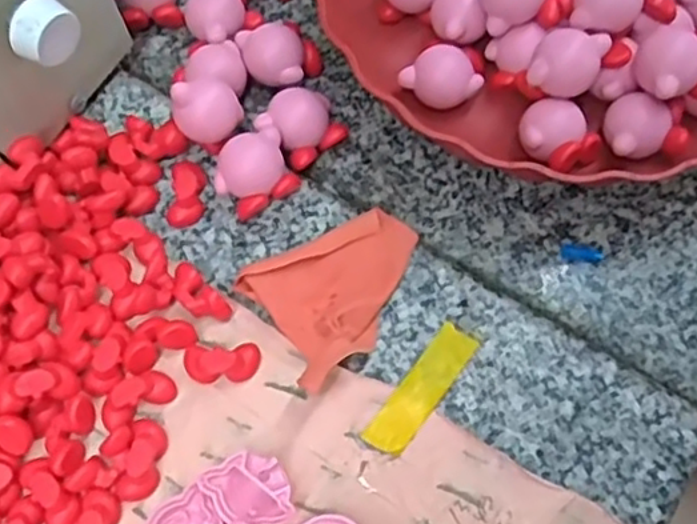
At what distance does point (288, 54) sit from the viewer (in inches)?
14.96

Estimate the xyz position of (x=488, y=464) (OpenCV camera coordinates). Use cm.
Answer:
(5.6, 8.1, 31.6)

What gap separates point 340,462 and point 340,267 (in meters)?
0.082

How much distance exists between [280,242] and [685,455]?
19.3cm

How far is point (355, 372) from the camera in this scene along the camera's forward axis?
33.6 centimetres

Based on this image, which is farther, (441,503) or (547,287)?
(547,287)

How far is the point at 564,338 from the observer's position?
33.9 cm

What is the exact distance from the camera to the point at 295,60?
0.382m

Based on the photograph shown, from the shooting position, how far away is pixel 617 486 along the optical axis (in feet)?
1.037

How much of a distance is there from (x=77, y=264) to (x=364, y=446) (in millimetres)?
145

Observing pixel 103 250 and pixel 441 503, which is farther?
pixel 103 250

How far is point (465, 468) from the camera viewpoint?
31.6 centimetres

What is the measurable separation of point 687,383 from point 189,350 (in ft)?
0.694

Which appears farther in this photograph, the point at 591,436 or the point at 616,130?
the point at 616,130

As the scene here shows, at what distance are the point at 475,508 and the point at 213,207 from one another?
17.5 centimetres

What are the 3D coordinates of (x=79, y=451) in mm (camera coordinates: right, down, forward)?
(-108, 76, 316)

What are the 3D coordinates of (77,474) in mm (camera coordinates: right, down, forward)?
(-106, 83, 309)

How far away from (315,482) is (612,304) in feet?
0.499

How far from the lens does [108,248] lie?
13.81 inches

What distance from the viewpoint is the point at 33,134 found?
0.358 metres

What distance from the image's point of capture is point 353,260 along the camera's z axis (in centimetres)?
34.5
